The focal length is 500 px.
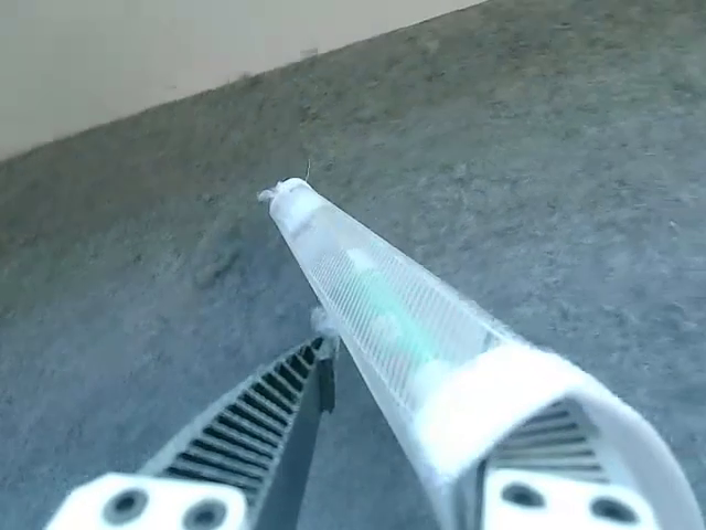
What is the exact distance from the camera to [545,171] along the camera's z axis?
13.82 inches

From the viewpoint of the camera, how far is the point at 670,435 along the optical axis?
260 millimetres

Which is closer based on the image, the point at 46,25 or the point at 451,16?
the point at 46,25

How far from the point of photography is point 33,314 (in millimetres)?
384

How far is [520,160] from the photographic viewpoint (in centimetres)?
36.0

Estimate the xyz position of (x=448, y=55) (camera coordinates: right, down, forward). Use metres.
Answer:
(0.080, -0.177, 0.424)

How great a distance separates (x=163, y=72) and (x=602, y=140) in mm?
362

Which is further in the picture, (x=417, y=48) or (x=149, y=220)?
(x=417, y=48)

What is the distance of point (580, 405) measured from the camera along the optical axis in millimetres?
90

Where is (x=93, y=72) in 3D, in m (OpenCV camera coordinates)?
(-0.222, -0.164, 0.426)

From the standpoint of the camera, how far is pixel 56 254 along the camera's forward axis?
407 mm

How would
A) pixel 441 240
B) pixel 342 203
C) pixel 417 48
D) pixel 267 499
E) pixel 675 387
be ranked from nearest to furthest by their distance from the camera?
pixel 267 499 < pixel 675 387 < pixel 441 240 < pixel 342 203 < pixel 417 48

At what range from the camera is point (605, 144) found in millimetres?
352

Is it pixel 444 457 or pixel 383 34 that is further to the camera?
pixel 383 34

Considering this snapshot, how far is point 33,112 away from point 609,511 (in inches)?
20.55

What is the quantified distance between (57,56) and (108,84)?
0.04 metres

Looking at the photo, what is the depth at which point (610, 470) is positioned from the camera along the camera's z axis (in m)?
0.08

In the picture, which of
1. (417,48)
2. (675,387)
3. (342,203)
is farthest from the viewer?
(417,48)

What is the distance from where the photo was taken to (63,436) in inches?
13.07

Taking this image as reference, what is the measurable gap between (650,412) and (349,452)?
0.545 ft

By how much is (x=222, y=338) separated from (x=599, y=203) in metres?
0.27

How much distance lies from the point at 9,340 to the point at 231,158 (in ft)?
0.72

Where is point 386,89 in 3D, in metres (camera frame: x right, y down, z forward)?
(0.027, -0.147, 0.419)
